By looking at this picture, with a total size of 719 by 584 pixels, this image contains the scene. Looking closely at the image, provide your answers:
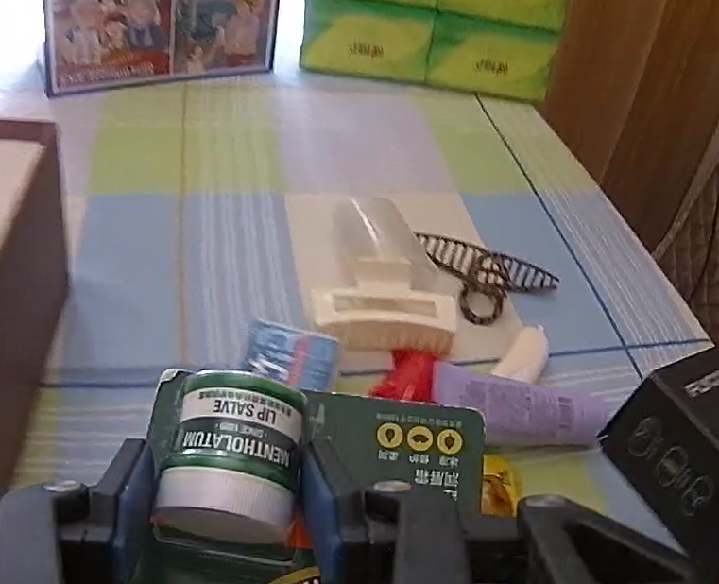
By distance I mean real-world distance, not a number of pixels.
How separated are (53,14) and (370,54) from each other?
0.31 m

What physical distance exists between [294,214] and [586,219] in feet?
0.82

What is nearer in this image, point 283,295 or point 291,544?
point 291,544

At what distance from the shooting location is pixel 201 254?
18.04 inches

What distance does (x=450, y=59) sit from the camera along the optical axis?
2.232 ft

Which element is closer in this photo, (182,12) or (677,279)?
(182,12)

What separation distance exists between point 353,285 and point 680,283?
0.73 m

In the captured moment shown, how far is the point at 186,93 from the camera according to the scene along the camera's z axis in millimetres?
612

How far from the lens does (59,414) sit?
345mm

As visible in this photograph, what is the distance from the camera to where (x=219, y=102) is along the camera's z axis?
610mm

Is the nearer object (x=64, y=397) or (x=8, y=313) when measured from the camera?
(x=8, y=313)

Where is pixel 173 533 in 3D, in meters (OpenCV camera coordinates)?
(-0.034, 0.046, 0.126)

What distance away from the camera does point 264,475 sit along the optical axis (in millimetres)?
125

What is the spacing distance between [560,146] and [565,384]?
0.31 m

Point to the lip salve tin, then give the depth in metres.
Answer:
[231,453], 0.126 metres

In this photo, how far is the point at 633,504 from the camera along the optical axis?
0.37 m

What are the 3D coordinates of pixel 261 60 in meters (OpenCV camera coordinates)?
(-0.091, -0.226, 0.657)

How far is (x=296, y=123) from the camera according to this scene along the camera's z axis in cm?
60.5
